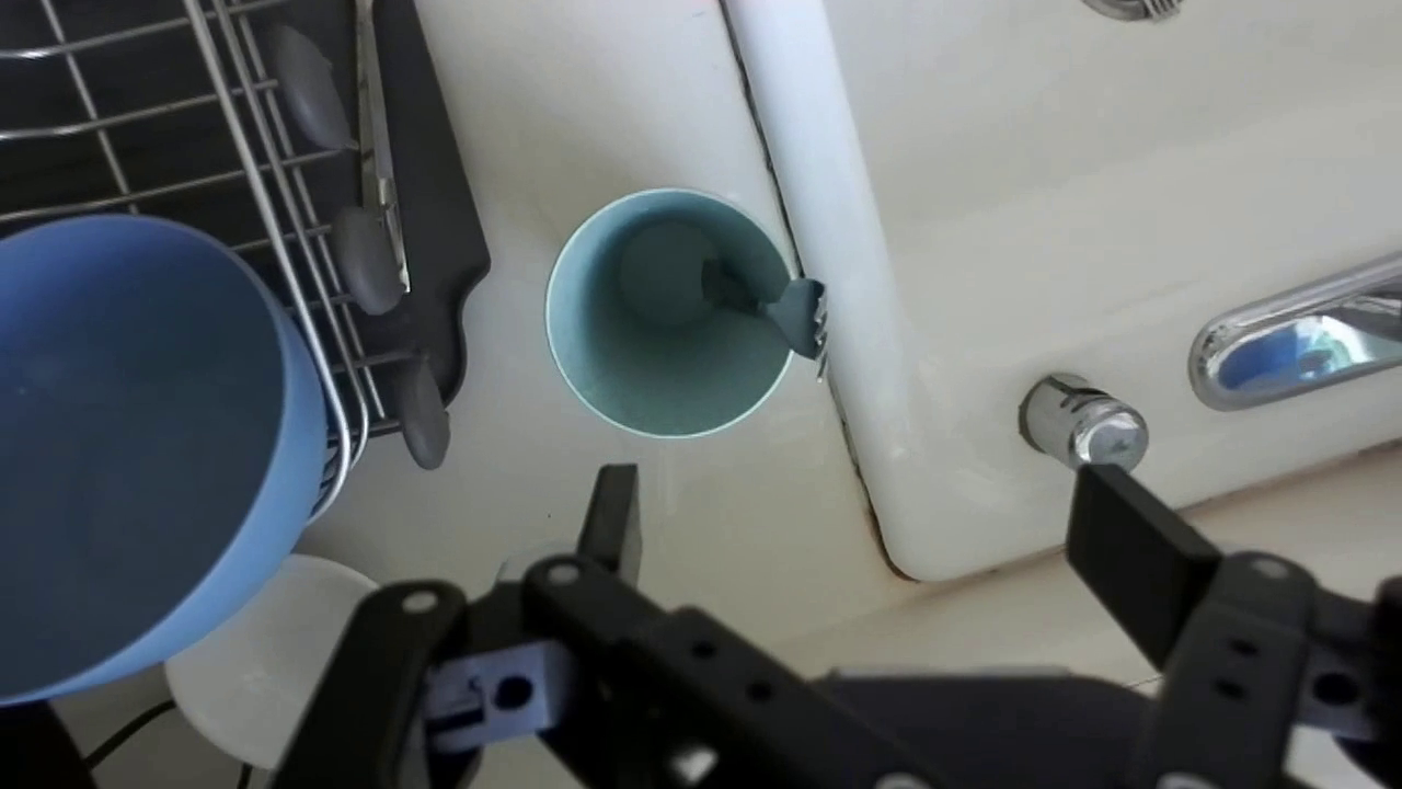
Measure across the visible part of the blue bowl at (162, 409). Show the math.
Real span ≈ 15.4 cm
Opposite edges: (163, 220), (163, 660)
Apparent span = 660 - 220 = 440 px
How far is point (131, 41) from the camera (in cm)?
33.0
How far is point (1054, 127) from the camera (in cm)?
58.7
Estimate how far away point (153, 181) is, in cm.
34.5
